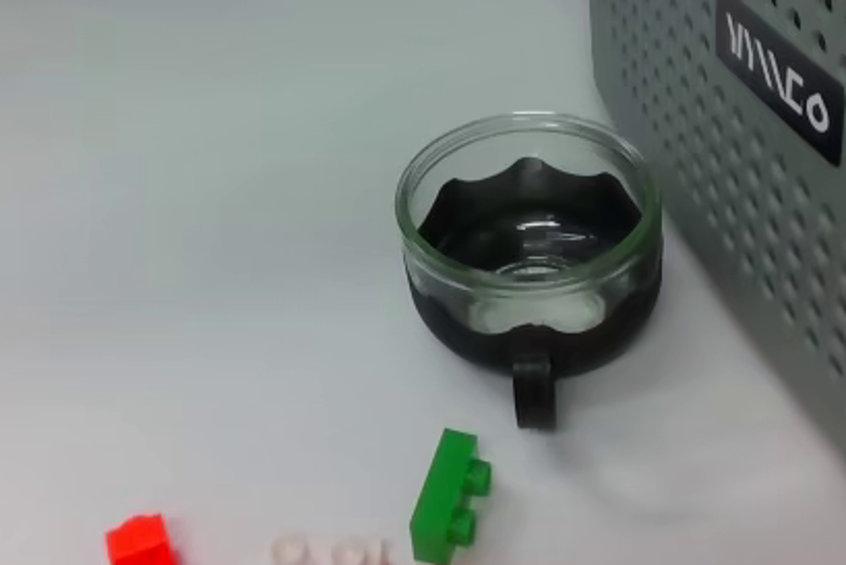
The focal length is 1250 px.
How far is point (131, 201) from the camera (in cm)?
45.8
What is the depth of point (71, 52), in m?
0.55
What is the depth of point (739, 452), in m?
0.33
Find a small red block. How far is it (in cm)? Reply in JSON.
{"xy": [141, 555], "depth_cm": 32.3}
